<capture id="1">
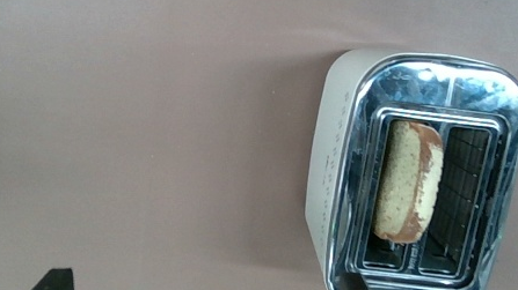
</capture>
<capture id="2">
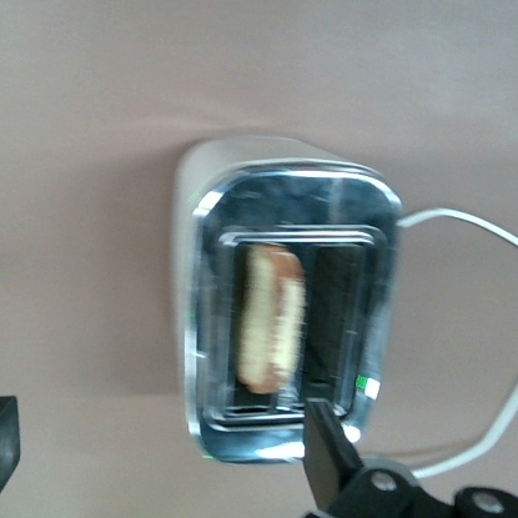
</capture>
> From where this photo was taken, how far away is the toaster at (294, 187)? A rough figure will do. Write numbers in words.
Thirty-two centimetres.
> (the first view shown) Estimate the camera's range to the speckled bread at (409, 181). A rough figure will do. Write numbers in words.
Thirty-seven centimetres.
